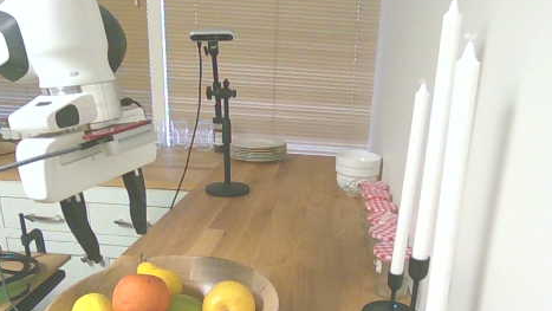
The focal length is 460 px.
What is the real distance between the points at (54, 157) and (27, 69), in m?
0.121
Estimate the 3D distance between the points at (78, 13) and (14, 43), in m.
0.088
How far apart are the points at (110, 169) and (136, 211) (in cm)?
8.3
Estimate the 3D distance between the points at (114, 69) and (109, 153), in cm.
14.9
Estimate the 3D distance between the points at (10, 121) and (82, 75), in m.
0.095
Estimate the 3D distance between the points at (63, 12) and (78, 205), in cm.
22.2
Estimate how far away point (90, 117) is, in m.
0.544
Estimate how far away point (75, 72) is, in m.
0.530
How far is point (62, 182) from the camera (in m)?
0.537
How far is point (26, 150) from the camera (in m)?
0.511
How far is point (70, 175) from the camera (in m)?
0.547
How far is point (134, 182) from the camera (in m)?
0.653
